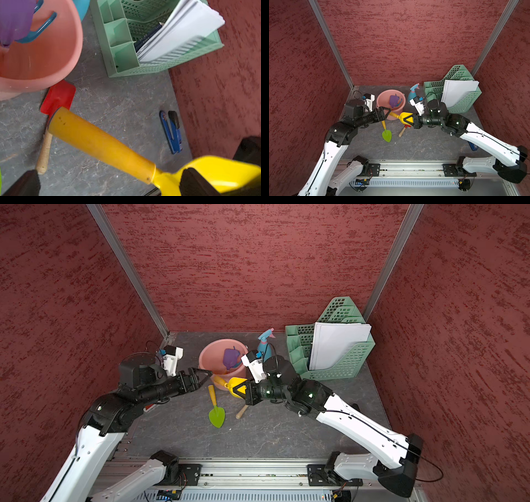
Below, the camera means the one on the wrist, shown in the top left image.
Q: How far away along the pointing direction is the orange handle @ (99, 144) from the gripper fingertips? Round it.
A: Around 5 centimetres to go.
